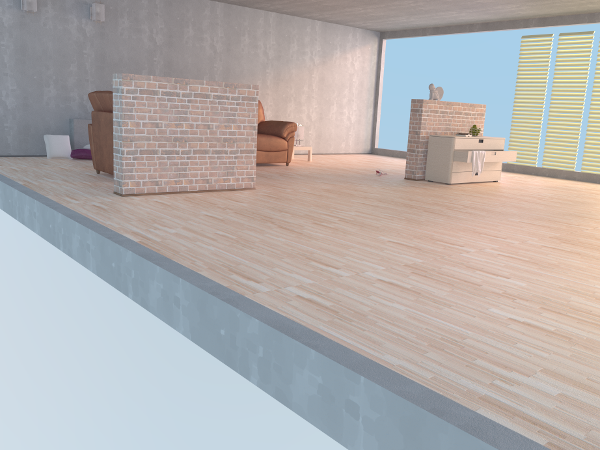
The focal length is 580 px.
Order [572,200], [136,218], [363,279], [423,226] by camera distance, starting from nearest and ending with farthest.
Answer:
[363,279] < [136,218] < [423,226] < [572,200]

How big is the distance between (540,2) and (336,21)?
388 centimetres

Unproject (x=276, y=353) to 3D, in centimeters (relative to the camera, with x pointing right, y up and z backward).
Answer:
(-7, -42, -187)

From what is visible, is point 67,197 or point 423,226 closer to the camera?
point 423,226

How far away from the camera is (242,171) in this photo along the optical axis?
231 inches

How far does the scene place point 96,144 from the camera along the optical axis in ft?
20.9

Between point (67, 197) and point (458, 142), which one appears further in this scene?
point (458, 142)

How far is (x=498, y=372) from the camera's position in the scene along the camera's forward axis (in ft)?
6.41

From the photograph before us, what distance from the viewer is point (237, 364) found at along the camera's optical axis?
6.79 ft

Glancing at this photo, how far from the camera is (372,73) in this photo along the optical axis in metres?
11.8

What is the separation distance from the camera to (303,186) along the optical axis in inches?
253

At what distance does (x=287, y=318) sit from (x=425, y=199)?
13.9 feet

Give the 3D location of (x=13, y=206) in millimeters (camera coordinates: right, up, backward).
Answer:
(-2190, 144, -4458)

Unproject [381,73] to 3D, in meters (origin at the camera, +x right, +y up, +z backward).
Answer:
(1.66, 3.10, -11.78)

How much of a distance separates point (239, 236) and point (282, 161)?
4.87m

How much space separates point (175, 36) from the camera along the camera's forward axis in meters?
8.99

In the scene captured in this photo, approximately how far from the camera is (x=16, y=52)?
767cm

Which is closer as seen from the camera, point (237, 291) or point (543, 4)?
point (237, 291)

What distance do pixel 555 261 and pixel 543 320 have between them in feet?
3.97

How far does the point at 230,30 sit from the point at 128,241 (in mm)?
7421

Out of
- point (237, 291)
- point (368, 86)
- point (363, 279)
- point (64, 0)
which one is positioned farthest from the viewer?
point (368, 86)

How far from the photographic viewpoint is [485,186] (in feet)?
24.2

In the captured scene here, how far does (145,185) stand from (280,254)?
2.33m
